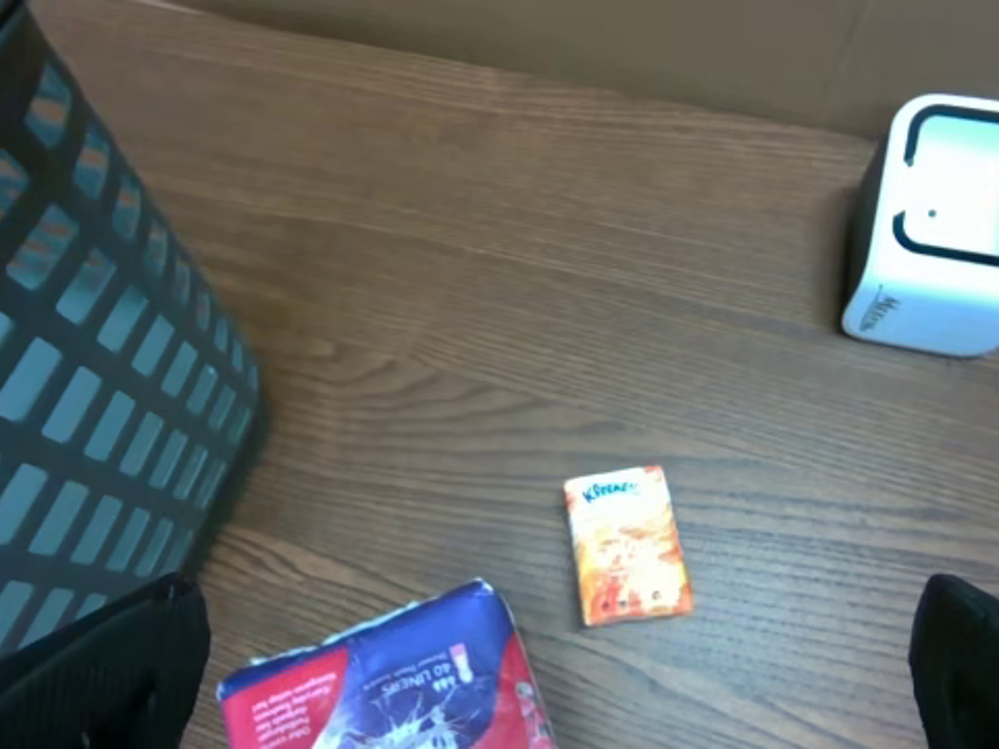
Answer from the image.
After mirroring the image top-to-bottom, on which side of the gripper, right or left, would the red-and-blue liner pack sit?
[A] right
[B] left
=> [B]
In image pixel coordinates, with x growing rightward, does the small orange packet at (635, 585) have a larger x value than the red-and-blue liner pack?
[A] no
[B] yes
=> [B]
